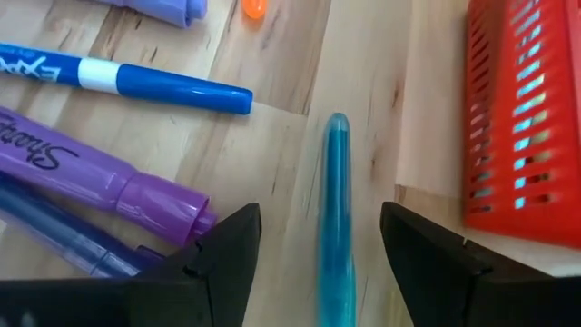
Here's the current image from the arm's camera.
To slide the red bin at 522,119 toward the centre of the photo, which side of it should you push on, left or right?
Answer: right
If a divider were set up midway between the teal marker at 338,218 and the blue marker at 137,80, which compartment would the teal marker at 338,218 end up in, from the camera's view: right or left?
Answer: right
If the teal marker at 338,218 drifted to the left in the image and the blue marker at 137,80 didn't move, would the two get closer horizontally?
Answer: yes
